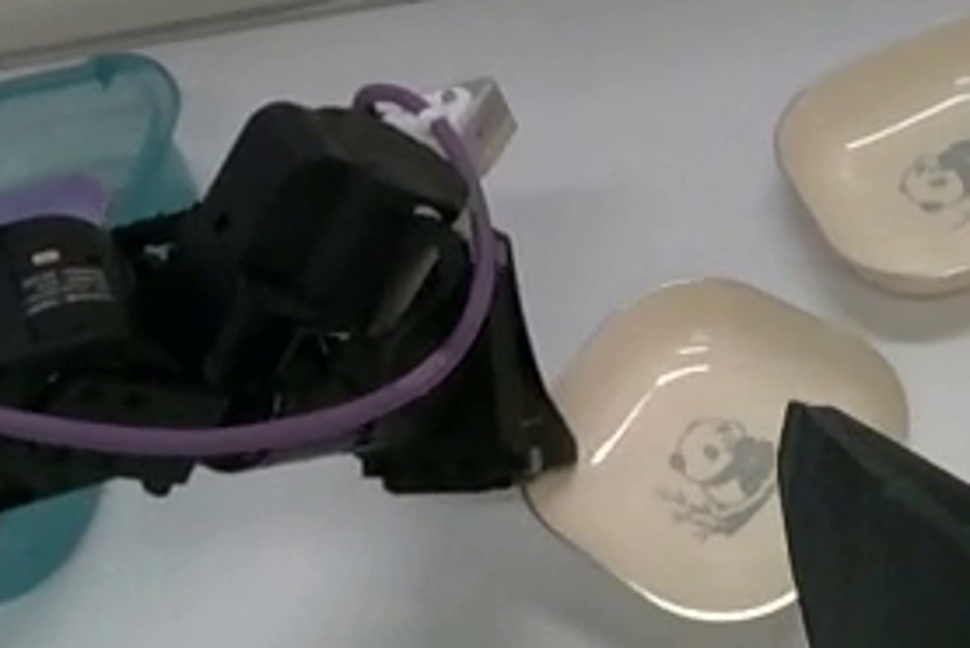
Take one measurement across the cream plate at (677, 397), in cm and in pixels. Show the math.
Real span ~ 14.0 cm
Opposite edges: (620, 575), (795, 309)
Span in the image = sqrt((795 - 620)**2 + (575 - 309)**2) = 318 px
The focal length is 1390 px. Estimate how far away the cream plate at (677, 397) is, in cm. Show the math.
Depth = focal length * real span / span in the image = 1390 * 14.0 / 318 = 61.2 cm
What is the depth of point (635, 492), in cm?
58.7
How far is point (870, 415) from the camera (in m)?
0.577
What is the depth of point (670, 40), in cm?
78.6
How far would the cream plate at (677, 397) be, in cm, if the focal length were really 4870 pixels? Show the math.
Depth = focal length * real span / span in the image = 4870 * 14.0 / 318 = 214.4 cm
